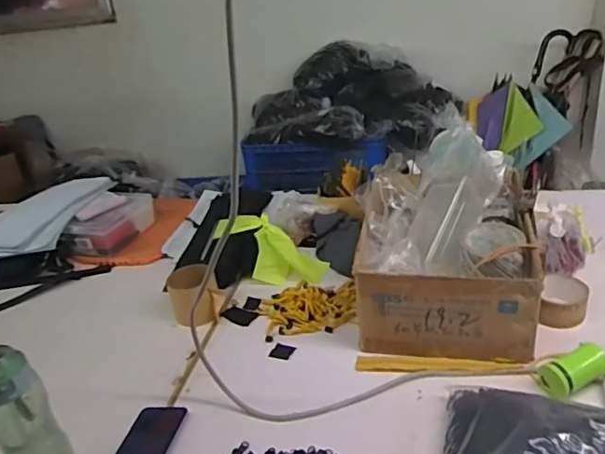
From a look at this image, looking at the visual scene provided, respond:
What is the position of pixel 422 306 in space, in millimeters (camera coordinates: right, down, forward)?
(171, 113, 787)

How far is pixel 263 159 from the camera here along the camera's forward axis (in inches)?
92.13

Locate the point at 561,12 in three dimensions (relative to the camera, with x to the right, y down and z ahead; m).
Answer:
(1.093, -0.906, 2.327)

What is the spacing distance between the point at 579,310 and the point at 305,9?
1941 mm

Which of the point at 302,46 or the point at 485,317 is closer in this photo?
the point at 485,317

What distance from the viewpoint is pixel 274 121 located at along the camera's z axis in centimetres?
250.1

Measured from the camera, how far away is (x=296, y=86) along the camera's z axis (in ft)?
7.89

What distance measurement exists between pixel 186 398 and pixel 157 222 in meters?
0.60

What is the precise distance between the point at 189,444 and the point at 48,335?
0.42m

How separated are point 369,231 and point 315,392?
27.1 cm

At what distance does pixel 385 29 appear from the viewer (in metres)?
2.47

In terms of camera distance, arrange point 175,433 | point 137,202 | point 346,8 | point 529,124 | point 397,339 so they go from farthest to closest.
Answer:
point 346,8, point 529,124, point 137,202, point 397,339, point 175,433

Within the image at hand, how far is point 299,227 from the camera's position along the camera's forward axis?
1.16 meters

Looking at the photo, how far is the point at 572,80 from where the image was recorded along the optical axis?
2252 millimetres

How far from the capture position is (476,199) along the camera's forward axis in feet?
3.01

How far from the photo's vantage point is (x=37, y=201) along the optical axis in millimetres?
1338

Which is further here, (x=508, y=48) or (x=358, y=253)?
(x=508, y=48)

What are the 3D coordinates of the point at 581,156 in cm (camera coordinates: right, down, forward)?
(116.2, -29.6, 229.3)

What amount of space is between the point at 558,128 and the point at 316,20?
1.12 metres

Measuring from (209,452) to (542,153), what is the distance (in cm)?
195.0

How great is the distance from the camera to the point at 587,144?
2.31 meters

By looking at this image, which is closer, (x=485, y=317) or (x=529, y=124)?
(x=485, y=317)

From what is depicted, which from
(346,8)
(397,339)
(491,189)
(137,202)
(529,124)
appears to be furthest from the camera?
(346,8)
